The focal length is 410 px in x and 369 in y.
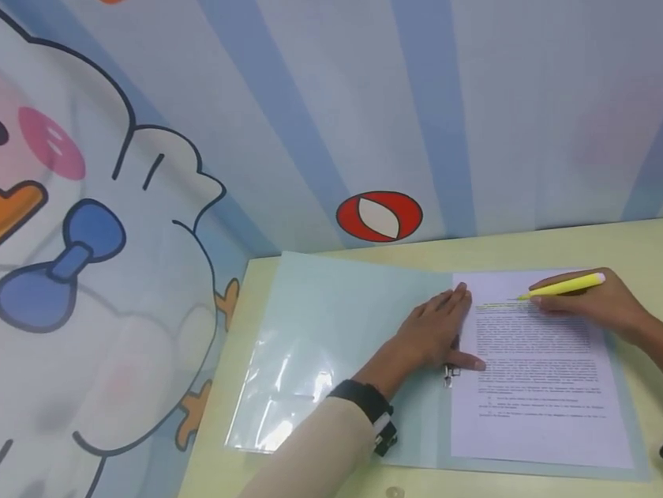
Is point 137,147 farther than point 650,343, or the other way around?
point 137,147

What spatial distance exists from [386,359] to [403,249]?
0.268 m

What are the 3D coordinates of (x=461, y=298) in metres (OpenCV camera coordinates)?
(0.200, 0.084, 0.605)

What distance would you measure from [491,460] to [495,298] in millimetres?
246

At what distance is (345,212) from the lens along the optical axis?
0.664 m

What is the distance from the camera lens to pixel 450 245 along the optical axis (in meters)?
0.685

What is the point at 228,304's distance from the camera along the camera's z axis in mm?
745

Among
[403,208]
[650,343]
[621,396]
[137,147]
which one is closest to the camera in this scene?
[650,343]

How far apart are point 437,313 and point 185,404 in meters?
0.382

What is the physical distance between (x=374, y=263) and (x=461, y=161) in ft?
0.761

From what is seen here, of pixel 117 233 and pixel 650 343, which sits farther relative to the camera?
pixel 117 233

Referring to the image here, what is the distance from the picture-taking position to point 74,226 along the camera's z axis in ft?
1.529

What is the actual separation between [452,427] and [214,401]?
36.4cm

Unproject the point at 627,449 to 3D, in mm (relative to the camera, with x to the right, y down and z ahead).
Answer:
(343, 259, 429)

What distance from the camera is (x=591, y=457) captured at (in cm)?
43.7

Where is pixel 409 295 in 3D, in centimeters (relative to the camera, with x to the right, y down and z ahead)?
(12.3, 8.0, 62.9)

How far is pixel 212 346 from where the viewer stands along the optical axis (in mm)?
682

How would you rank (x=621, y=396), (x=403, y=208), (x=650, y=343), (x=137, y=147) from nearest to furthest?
(x=650, y=343), (x=621, y=396), (x=137, y=147), (x=403, y=208)

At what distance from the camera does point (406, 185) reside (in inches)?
23.48

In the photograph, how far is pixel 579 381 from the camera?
494 millimetres

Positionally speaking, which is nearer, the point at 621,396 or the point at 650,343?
the point at 650,343

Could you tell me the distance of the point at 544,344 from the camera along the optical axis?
53.7cm

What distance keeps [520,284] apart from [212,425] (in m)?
0.520
